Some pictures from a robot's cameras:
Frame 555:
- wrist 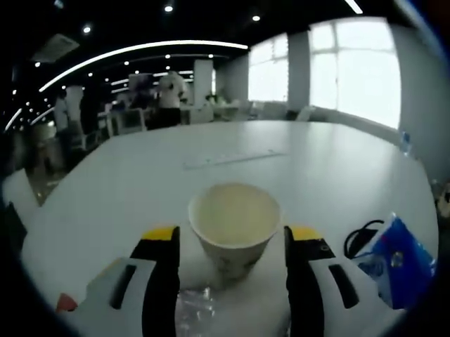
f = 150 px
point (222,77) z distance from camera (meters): 5.22
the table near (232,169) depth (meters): 0.34
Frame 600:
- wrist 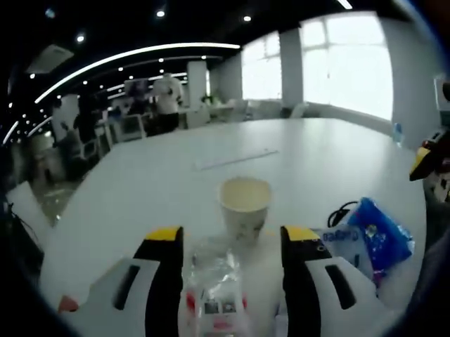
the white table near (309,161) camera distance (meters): 0.43
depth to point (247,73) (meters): 3.87
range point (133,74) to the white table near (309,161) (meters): 6.13
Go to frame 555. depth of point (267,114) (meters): 2.46
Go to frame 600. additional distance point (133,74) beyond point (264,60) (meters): 0.80
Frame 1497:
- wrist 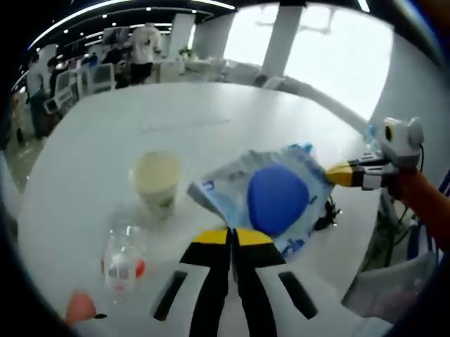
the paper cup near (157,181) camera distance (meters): 0.16
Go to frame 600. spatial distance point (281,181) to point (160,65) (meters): 5.98
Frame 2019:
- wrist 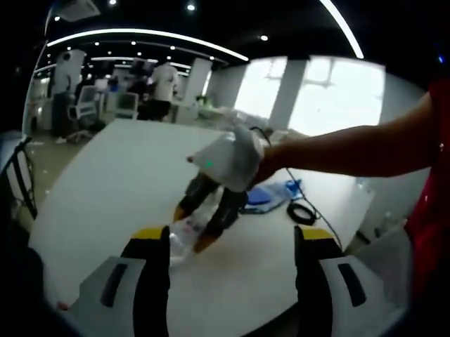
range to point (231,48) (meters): 3.60
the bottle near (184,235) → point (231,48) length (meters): 5.03
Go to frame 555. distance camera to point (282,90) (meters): 3.00
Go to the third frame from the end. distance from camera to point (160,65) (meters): 4.16
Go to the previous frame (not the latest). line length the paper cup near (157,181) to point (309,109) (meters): 1.26
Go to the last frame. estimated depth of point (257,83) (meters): 3.83
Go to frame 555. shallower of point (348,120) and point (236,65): point (348,120)
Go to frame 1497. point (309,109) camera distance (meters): 1.06
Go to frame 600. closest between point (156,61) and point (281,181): point (281,181)
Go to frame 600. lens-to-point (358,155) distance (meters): 0.46
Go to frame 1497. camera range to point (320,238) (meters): 0.22
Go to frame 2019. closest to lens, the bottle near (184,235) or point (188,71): bottle near (184,235)
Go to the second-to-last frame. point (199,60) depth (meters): 2.58
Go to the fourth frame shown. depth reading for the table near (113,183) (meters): 0.30
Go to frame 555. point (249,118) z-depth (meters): 2.70
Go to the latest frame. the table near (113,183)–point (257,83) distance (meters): 4.40
